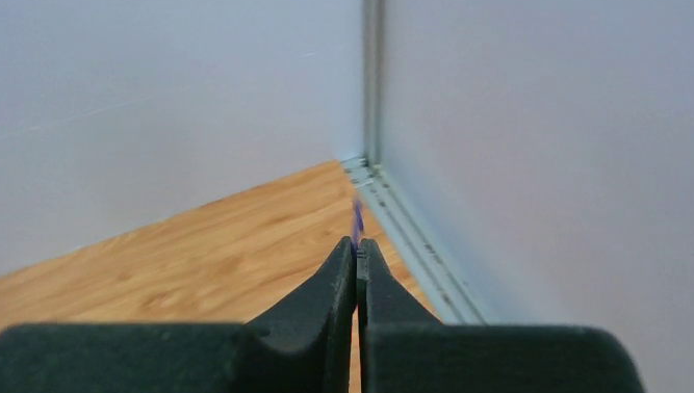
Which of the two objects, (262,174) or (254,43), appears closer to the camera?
(254,43)

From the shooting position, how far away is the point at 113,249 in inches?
29.27

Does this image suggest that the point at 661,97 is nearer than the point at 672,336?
Yes

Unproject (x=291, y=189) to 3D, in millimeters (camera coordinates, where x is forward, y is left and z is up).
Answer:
(811, 97, 12)

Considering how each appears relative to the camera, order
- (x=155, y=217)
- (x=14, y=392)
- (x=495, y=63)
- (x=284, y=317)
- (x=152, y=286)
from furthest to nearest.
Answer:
(x=155, y=217), (x=152, y=286), (x=495, y=63), (x=284, y=317), (x=14, y=392)

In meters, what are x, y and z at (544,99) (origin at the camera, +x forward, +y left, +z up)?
(0.417, -0.191, 0.094)

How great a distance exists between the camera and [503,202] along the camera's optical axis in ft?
1.78

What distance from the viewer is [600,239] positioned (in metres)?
0.41

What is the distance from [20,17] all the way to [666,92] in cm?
61.9

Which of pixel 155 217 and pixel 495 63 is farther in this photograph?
pixel 155 217

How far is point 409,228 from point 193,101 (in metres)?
0.41

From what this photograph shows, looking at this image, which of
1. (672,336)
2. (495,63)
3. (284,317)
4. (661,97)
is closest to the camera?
(284,317)

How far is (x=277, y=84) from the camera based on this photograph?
689mm

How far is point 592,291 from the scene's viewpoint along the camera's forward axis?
45.4cm

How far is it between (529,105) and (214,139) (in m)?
0.47

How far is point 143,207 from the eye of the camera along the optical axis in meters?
0.74

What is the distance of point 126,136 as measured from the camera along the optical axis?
2.117 ft

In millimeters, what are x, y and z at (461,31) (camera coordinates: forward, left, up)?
(494, -130, 187)

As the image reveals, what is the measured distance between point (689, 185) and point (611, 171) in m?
0.07

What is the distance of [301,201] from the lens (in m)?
0.79

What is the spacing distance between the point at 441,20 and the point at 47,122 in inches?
19.97

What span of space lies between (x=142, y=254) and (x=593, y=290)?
64.9cm

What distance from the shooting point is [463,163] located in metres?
0.60
